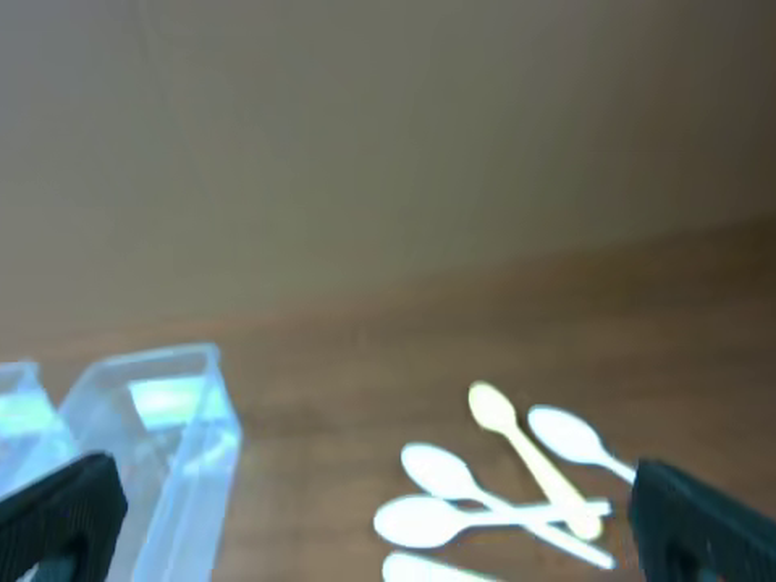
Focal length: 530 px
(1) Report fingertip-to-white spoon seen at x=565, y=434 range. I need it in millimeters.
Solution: 391 mm
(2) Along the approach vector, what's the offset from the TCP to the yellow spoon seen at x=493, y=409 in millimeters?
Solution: 317 mm
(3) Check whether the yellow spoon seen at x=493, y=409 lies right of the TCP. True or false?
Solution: true
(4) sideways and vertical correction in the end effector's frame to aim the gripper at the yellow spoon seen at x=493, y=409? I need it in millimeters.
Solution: right by 106 mm / down by 226 mm
